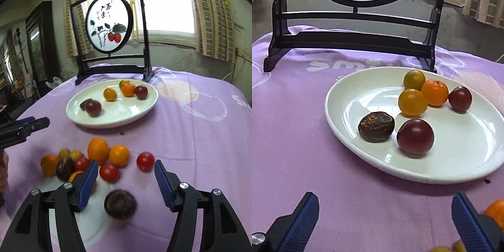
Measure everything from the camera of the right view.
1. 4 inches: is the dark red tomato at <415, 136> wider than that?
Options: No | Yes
No
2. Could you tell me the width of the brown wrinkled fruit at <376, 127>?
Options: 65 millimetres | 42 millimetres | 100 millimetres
42 millimetres
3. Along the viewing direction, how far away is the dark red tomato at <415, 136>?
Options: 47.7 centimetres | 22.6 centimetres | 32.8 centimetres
22.6 centimetres
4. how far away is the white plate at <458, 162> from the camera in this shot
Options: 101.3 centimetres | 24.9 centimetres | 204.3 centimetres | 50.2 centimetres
24.9 centimetres
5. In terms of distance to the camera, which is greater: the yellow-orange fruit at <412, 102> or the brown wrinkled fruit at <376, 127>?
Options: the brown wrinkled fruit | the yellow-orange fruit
the yellow-orange fruit
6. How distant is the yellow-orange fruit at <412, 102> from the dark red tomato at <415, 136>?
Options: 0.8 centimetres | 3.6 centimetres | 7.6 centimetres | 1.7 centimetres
7.6 centimetres
